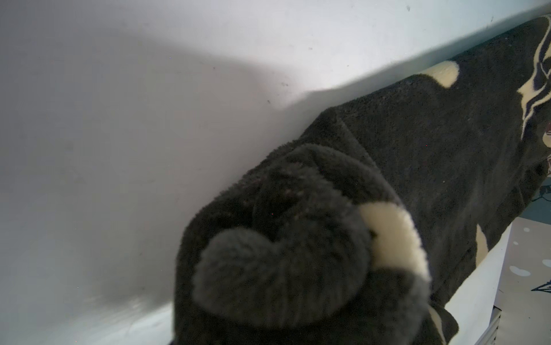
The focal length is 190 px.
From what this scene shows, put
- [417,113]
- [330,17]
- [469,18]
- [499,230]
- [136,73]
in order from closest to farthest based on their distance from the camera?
[136,73] < [330,17] < [417,113] < [469,18] < [499,230]

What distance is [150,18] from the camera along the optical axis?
70 mm

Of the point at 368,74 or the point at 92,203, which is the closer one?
the point at 92,203

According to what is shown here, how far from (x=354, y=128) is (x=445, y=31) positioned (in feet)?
0.444

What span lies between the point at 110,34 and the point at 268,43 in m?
0.060

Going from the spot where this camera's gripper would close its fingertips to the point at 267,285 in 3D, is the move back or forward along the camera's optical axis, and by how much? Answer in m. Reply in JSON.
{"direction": "back", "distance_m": 0.048}

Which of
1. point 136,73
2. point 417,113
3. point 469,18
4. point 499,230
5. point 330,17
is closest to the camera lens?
point 136,73

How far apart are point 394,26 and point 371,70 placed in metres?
0.036

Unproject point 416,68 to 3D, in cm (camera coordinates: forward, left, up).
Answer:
(14.6, -10.8, 7.1)

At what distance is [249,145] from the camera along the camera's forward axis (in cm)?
9.5

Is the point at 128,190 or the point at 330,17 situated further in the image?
the point at 330,17

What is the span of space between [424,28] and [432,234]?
0.510 feet

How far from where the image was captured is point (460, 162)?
0.168m

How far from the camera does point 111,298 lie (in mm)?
80

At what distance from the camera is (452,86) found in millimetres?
145

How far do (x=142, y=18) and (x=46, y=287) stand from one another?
0.097 meters

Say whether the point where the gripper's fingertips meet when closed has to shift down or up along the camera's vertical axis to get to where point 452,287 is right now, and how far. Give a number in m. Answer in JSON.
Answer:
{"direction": "down", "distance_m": 0.070}

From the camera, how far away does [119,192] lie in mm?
74

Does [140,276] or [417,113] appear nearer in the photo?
[140,276]

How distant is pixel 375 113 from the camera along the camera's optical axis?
0.117 meters

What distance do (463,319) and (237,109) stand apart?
48.9 centimetres

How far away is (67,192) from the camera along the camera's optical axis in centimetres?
6.7

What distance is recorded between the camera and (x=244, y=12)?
0.084 meters

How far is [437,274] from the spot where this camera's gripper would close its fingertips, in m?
0.189

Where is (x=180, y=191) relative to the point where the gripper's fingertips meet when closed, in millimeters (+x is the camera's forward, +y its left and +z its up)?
(-11, 41, 41)

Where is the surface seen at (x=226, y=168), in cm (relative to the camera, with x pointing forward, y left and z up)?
(9.2, 2.2, 0.0)

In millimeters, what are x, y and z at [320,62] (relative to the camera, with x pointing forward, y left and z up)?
(105, -26, 55)
